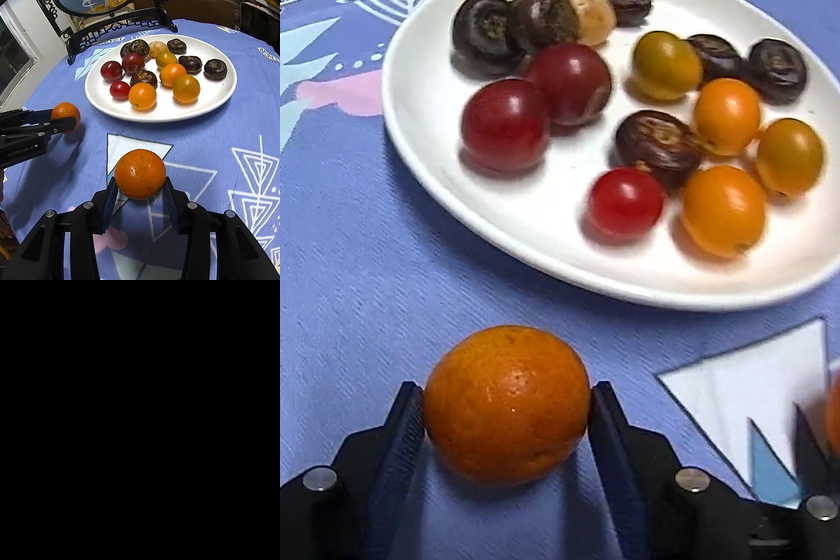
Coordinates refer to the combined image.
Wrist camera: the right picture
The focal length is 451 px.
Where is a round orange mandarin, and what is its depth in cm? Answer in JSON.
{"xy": [508, 402], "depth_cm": 10.2}
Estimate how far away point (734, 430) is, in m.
0.15
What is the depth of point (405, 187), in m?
0.20
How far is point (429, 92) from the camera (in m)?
0.20
